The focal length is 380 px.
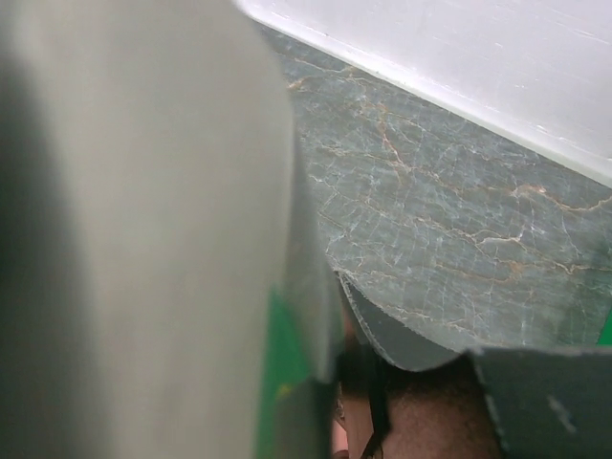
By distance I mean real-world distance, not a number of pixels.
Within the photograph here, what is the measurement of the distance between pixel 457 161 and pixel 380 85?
0.127 metres

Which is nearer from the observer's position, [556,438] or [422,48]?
[556,438]

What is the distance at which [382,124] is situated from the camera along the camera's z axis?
15.54 inches

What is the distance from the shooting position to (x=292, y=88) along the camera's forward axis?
42.1 cm

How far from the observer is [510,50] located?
0.351 m

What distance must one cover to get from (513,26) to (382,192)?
190mm

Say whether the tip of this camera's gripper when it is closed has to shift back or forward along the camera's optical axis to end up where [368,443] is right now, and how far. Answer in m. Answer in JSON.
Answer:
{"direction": "back", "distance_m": 0.078}

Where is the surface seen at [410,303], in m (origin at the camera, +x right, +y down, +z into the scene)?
(0.085, 0.059, 0.300)

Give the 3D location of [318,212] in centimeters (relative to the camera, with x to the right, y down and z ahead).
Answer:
(1.3, -1.6, 34.1)

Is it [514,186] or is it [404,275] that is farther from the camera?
[514,186]

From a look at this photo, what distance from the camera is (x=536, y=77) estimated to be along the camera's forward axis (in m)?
0.354

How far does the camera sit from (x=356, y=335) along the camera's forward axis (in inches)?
3.45

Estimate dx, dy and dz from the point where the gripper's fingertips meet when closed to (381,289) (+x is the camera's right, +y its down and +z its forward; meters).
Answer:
(0.065, 0.028, 0.157)

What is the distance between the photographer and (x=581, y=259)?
320 millimetres

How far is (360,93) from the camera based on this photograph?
417mm

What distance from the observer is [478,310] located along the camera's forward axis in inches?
11.72

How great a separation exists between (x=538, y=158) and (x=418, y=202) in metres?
0.141

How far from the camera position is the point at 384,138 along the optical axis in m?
0.386

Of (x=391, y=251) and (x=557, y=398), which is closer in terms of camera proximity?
(x=557, y=398)

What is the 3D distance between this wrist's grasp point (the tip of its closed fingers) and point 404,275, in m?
0.184

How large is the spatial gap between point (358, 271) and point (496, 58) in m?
0.253

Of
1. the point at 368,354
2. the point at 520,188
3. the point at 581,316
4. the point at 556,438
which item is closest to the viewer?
the point at 556,438

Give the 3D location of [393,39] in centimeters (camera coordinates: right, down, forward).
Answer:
(10.0, -21.3, 41.5)

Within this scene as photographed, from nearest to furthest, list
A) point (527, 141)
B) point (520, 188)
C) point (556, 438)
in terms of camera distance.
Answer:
point (556, 438) < point (520, 188) < point (527, 141)

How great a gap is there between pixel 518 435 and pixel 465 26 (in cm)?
41.8

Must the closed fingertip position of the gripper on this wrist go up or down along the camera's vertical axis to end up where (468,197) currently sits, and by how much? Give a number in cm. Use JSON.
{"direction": "up", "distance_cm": 5.2}

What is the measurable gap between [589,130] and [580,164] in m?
0.033
